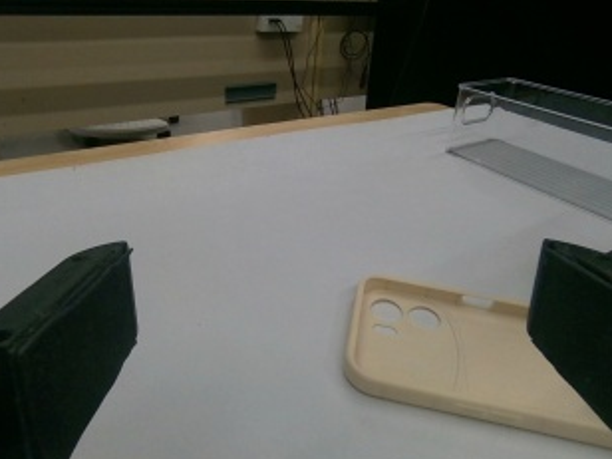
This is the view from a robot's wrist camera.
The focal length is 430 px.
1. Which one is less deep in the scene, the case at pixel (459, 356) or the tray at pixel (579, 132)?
case
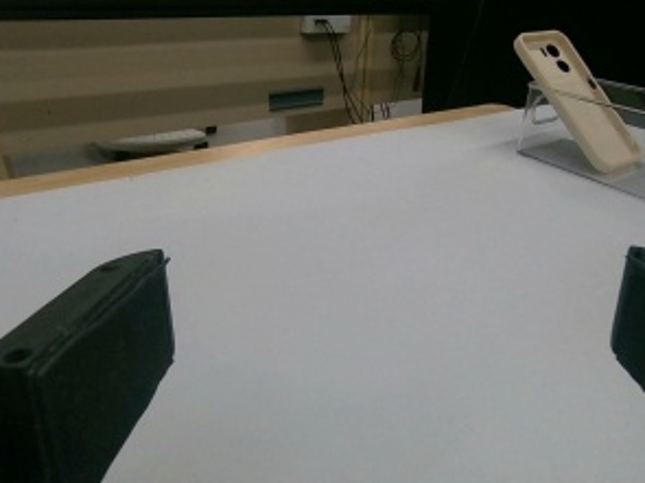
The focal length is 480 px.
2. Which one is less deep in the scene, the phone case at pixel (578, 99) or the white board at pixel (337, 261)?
white board
